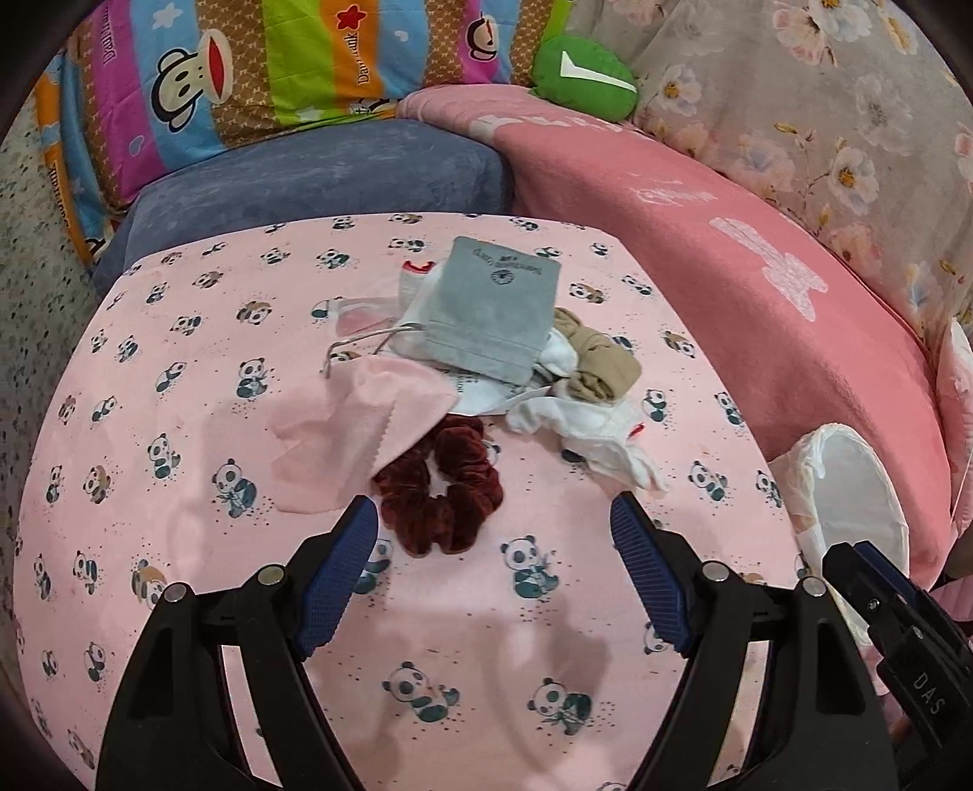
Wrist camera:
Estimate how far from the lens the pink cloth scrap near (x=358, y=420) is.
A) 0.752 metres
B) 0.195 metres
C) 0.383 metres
B
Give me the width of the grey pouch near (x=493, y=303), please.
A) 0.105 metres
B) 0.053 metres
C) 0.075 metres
C
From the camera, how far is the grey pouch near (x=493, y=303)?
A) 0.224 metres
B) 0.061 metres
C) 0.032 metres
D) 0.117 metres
A
